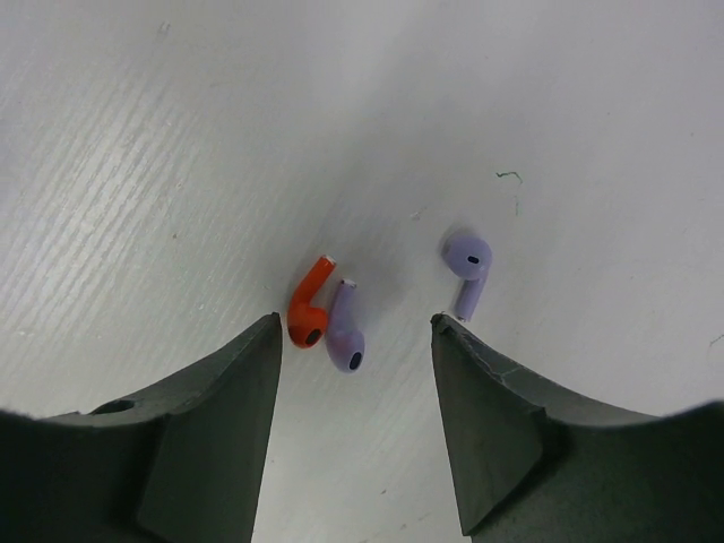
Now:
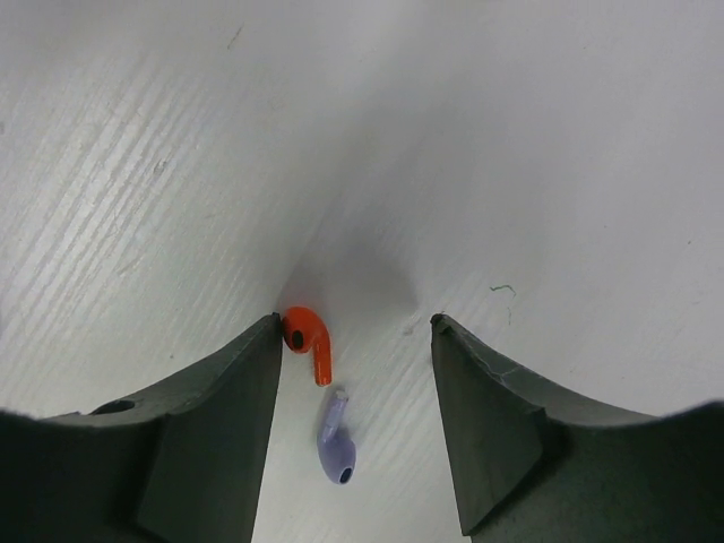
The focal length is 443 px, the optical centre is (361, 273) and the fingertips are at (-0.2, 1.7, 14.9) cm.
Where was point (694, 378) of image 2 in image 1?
[700, 281]
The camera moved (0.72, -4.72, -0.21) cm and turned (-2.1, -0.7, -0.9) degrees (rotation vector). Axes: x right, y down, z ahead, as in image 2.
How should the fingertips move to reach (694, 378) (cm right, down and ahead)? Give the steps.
Same point in image 1: (700, 281)
Lens distortion: small
Corrected for the turn = (700, 281) rotated by (2.1, 0.7, 0.9) degrees = (709, 270)
Shift in y = 270 - 378 = -108 px
Pixels from centre = 270 - 273 = -3 px
Depth = (focal length * move down - pixels from centre * move ahead) / shift = (443 * (-4.72) - (-3) * (-0.21)) / (-108) = (-2090.96 - 0.63) / (-108) = -2091.59 / (-108) = 19.4 cm
Right of the camera ~ 14.8 cm
Down from the camera ~ 4.7 cm
From the fingertips = (right, down, depth) - fingertips = (14.8, 4.7, 19.4) - (-0.2, 1.7, 14.9) = (15.0, 3.0, 4.5) cm
Would the fingertips close on that exact spot? no
